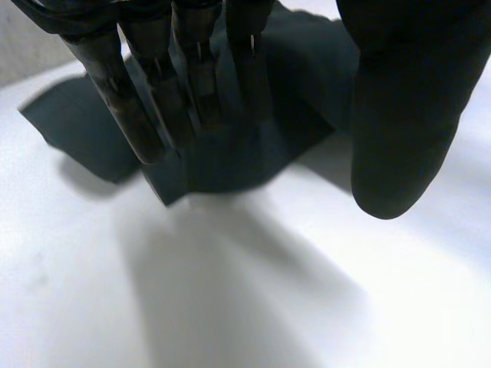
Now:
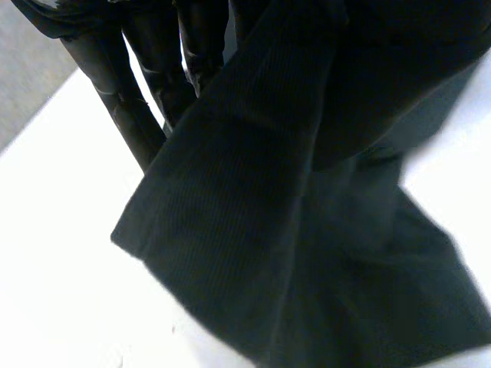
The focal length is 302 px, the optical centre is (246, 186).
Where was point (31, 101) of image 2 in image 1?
[53, 57]
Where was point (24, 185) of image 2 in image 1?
[2, 119]
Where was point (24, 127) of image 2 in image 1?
[34, 76]
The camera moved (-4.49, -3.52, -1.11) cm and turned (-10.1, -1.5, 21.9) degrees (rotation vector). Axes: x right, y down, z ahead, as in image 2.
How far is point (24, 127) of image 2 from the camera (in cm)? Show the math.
Match in image 1: (34, 76)
Lens distortion: small
Corrected for the turn = (34, 76) rotated by (10.1, 1.5, -21.9) degrees = (-3, 108)
Shift in x = -3 − 24 = -27 px
Pixels from centre = -3 − 246 = -249 px
Depth = (focal length × move right − pixels from centre × move ahead) ÷ shift = (302 × (-4.49) − (-249) × (-1.11)) ÷ (-27) = (-1355.98 − 276.39) ÷ (-27) = -1632.37 ÷ (-27) = 60.5 cm
